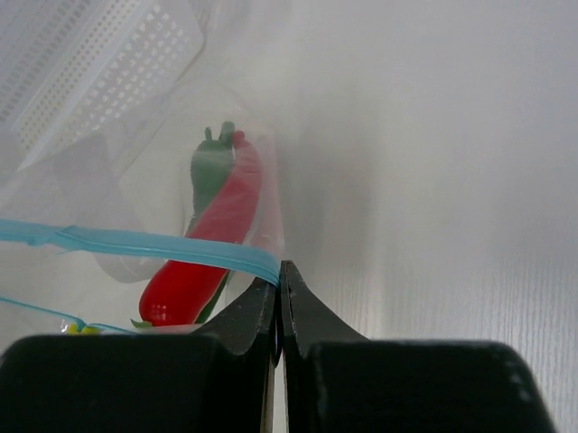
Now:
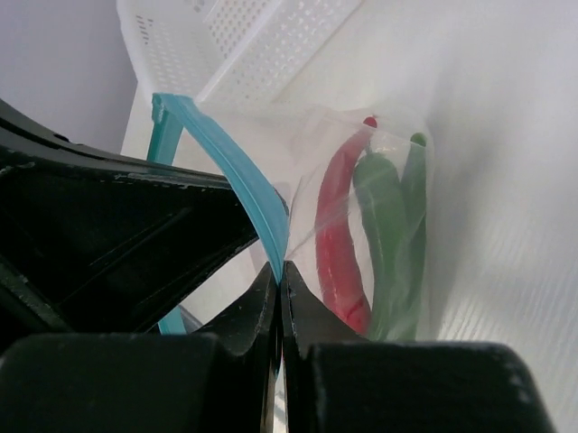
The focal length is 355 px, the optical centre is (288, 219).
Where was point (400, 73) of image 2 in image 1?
[183, 169]
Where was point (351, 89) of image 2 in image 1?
[149, 184]
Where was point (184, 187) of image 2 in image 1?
moved
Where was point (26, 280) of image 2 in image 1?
moved
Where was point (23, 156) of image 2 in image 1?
moved
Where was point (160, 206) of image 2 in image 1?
moved
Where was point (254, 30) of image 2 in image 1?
[39, 146]
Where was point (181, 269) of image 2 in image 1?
moved
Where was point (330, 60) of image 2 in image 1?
[130, 161]
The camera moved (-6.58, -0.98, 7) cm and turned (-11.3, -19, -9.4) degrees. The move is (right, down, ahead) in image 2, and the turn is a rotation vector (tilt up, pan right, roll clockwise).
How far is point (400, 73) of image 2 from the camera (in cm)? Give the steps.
In image 1: (183, 169)
Lens distortion: small
With the camera's turn undone = (183, 169) rotated by (11.3, 19, 9.4) degrees = (317, 90)
Disparity in x = 317 − 400 = -83 px
Pixels from centre = 317 − 288 = 29 px
Depth = (focal length × move right − pixels from centre × move ahead) / disparity = (355 × (-6.58) − 29 × 7) / (-83) = (-2335.9 − 203) / (-83) = -2538.9 / (-83) = 30.6 cm
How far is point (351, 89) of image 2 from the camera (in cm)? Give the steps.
In image 1: (149, 184)
Lens distortion: small
With the camera's turn undone = (149, 184) rotated by (11.3, 19, 9.4) degrees = (283, 103)
Disparity in x = 283 − 351 = -68 px
Pixels from centre = 283 − 288 = -5 px
Depth = (focal length × move right − pixels from centre × move ahead) / disparity = (355 × (-6.58) − (-5) × 7) / (-68) = (-2335.9 − (-35)) / (-68) = -2300.9 / (-68) = 33.8 cm
